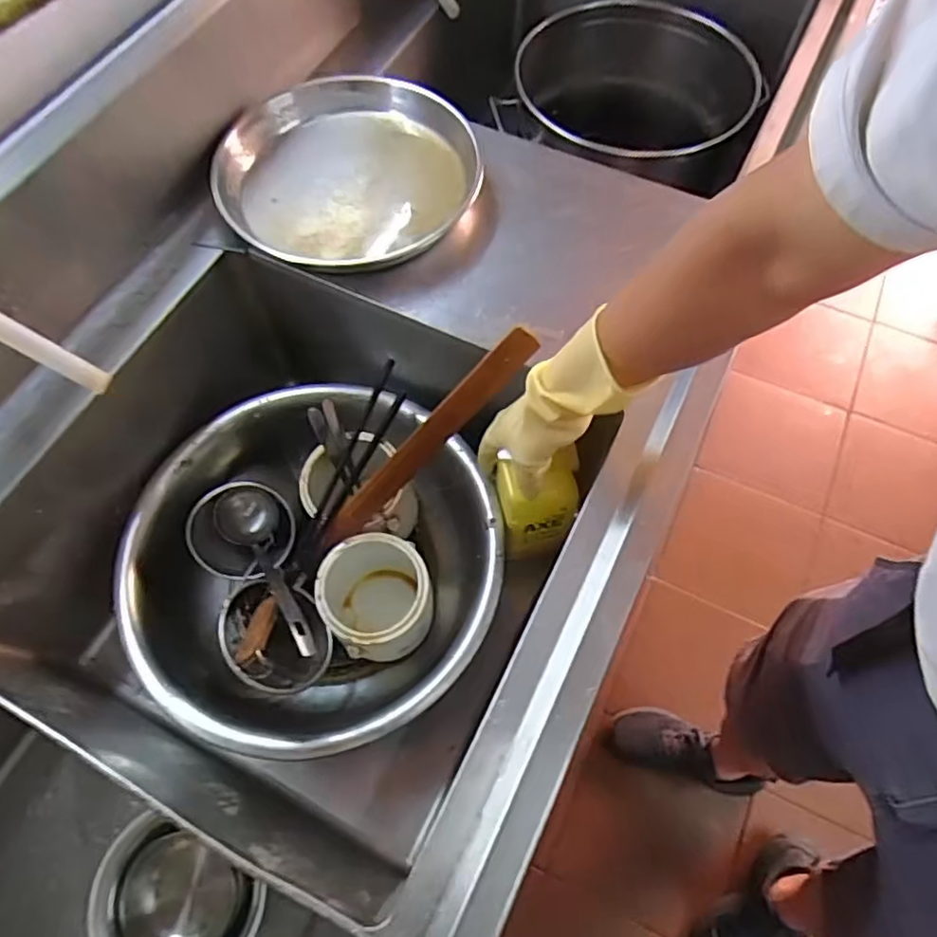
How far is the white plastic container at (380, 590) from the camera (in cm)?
78.0
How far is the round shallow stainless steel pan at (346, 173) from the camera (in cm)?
75.9
